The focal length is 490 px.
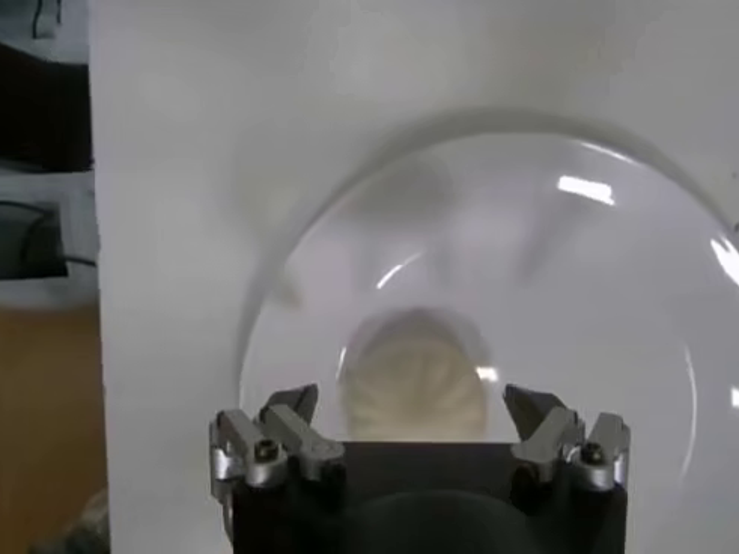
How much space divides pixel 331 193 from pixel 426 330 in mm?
98

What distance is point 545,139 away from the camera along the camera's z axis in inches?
11.07

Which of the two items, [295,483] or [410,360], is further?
[410,360]

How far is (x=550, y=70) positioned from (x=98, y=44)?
0.876ft

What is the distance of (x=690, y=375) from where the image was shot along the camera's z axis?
0.29 metres

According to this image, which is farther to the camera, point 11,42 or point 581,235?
point 11,42

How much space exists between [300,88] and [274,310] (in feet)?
0.43

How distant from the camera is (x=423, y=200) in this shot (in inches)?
11.18

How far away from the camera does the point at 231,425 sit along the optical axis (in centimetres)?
16.1

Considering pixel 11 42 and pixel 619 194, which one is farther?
pixel 11 42

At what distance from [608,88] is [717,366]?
0.18 m

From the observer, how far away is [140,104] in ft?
0.96

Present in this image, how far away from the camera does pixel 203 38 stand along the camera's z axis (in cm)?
29.2

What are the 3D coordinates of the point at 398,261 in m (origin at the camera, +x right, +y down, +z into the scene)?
(0.017, -0.009, 0.287)

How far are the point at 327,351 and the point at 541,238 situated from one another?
142mm

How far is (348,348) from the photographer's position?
287mm

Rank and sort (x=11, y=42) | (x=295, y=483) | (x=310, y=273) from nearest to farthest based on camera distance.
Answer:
(x=295, y=483)
(x=310, y=273)
(x=11, y=42)

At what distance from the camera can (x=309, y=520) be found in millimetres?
127

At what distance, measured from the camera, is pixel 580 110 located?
0.957ft

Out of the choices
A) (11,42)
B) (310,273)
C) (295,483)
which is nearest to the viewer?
(295,483)

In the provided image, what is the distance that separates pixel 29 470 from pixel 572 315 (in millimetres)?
1134

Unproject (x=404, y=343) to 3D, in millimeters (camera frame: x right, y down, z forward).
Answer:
(20, 39, 288)

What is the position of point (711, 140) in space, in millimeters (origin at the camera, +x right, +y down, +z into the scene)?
(210, -83, 292)
